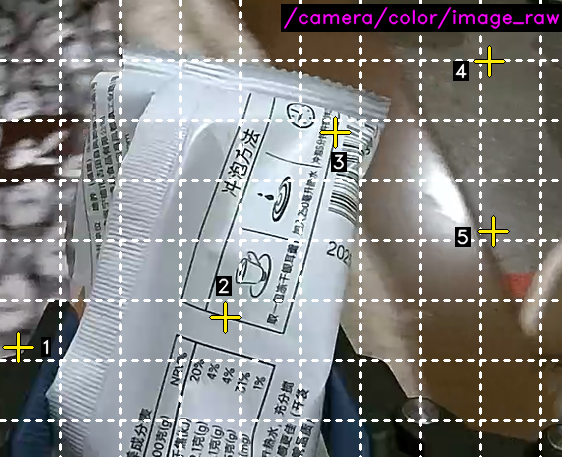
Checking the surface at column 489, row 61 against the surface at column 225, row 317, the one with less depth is the surface at column 225, row 317.
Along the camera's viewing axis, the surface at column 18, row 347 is 18.5 cm out.
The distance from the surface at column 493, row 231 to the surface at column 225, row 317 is 69.1 cm.
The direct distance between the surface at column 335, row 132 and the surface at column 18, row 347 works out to 15.7 cm.
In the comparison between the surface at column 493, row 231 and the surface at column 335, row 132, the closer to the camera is the surface at column 335, row 132.
